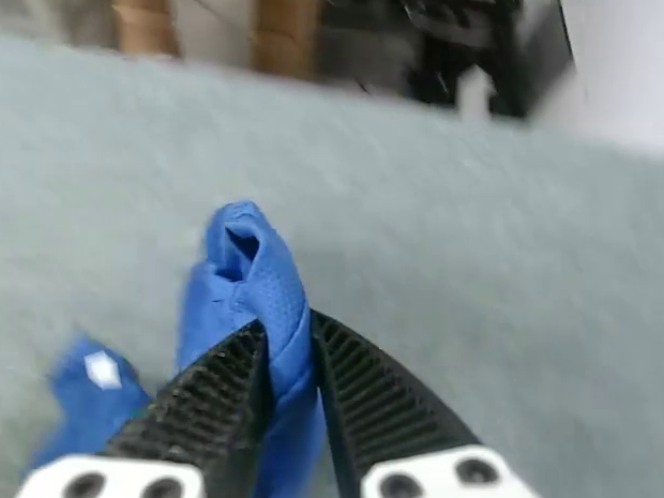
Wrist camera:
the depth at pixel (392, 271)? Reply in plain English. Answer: Approximately 40.7 centimeters.
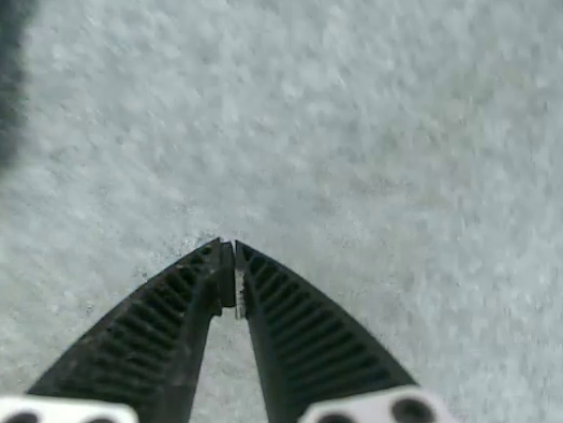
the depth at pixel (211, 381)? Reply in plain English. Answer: Approximately 24.4 centimeters.
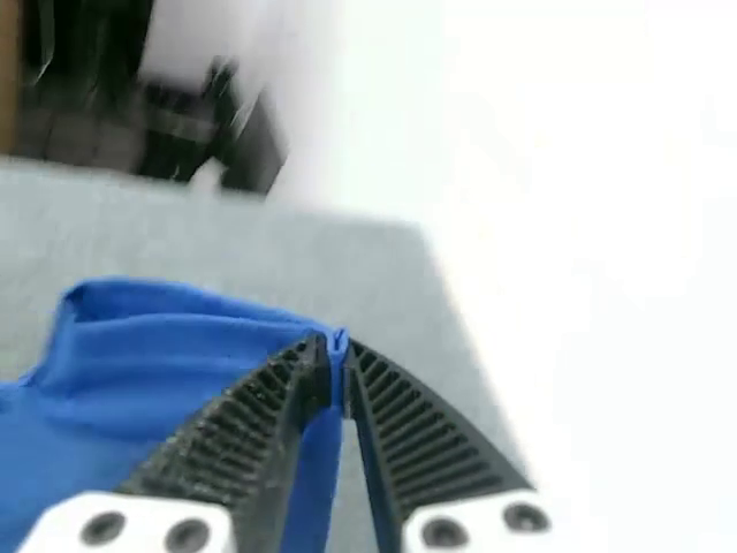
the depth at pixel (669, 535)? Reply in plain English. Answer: Approximately 42.8 centimeters.
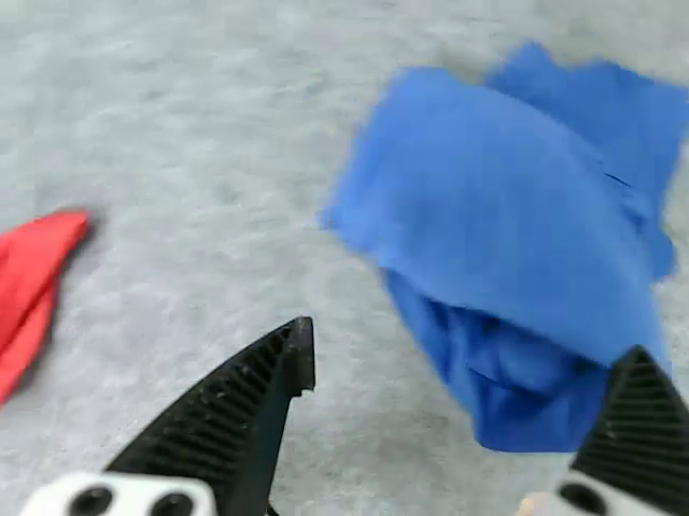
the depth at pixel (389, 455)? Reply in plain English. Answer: Approximately 28.9 centimeters.
